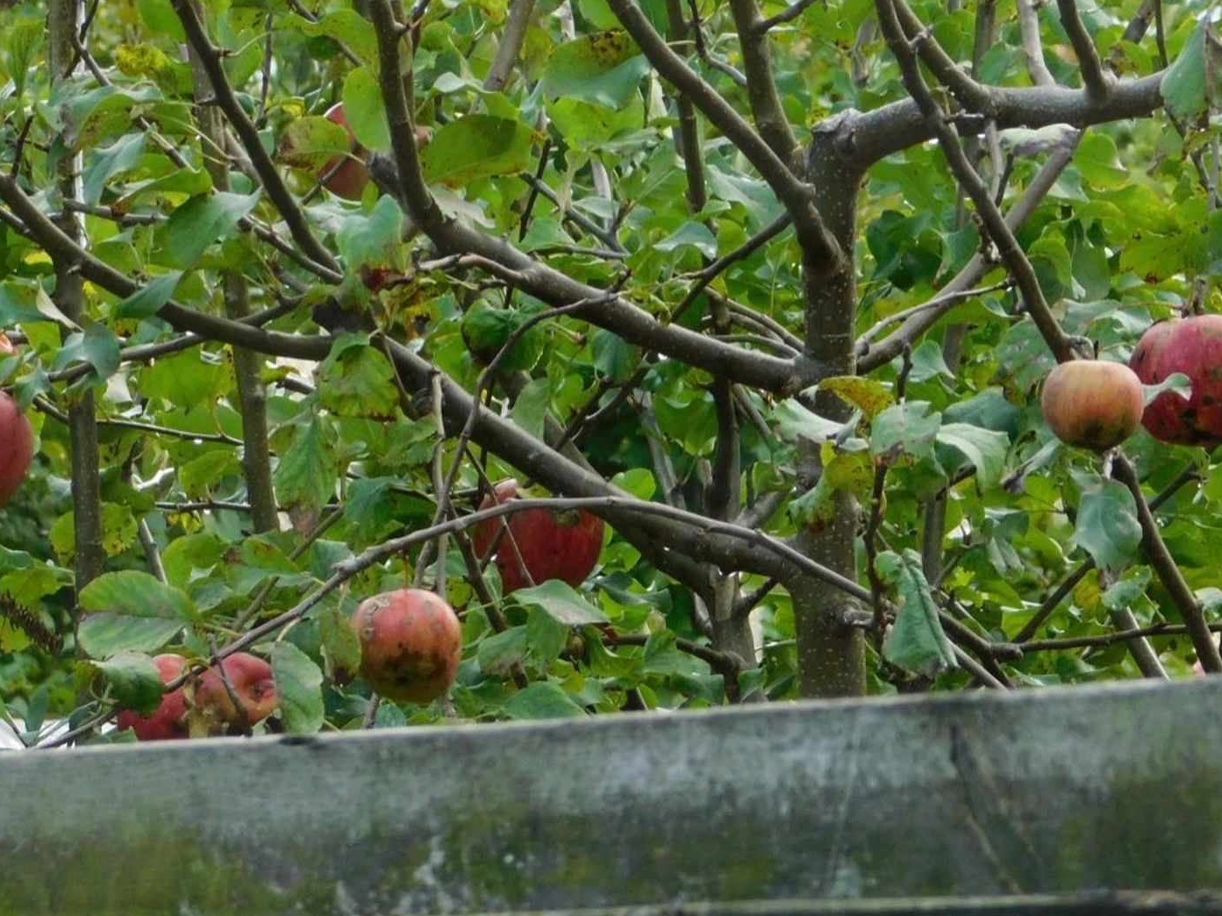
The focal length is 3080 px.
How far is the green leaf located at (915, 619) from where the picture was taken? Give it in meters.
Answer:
1.508 meters
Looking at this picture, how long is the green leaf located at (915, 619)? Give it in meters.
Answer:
0.061 meters
